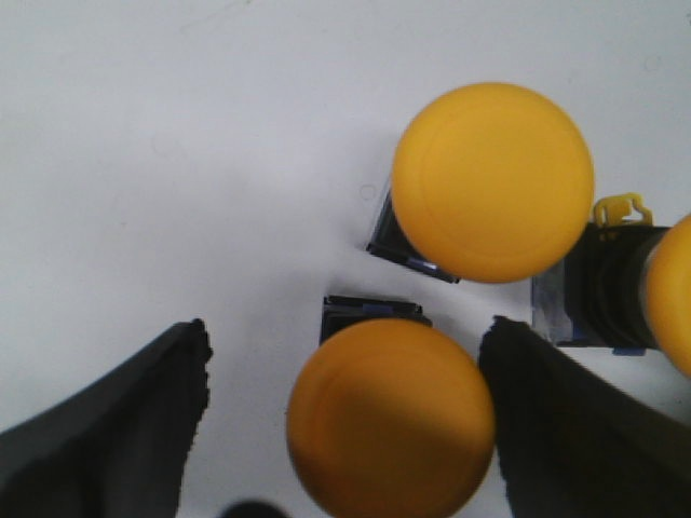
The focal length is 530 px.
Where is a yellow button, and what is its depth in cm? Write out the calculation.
Pixel: (492, 175)
Opposite edges: (392, 182), (593, 182)
Span in pixels = 593 − 392 = 201 px
Real span ≈ 3.8 cm
Distance = focal length × real span / span in pixels = 530 × 3.8 / 201 = 10.0 cm
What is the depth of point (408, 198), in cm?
10.0
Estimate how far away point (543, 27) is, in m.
0.181
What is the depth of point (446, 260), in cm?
10.0
